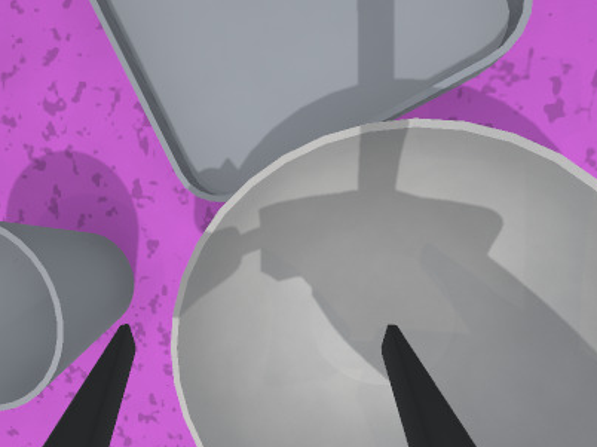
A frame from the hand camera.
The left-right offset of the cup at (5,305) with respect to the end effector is 14.8 cm to the left.
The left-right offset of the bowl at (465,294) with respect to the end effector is 11.1 cm to the right.
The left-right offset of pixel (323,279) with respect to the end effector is 3.8 cm to the right.
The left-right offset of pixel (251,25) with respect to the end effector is 0.4 cm to the left.
